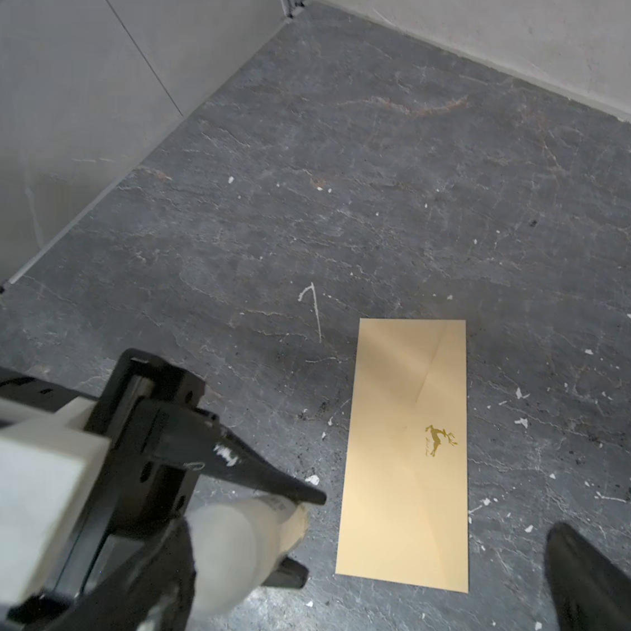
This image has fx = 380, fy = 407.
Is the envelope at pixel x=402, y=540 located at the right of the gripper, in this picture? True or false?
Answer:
true
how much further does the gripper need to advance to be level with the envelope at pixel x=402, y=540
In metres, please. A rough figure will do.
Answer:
Approx. 0.14 m.
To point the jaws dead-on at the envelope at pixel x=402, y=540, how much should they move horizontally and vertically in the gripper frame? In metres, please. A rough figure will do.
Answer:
Right by 0.03 m and down by 0.21 m.
